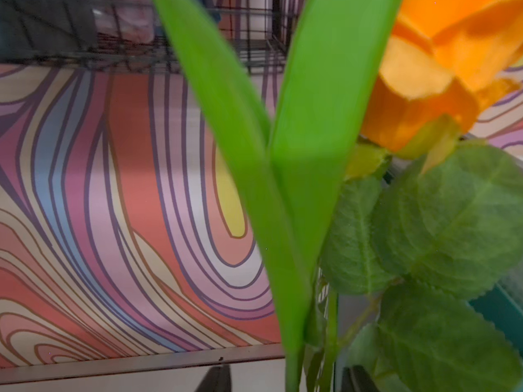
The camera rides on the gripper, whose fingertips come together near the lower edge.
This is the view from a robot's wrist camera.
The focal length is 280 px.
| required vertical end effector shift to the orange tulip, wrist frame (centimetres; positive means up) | 9.9 |
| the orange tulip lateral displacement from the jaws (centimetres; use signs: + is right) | 4.2 |
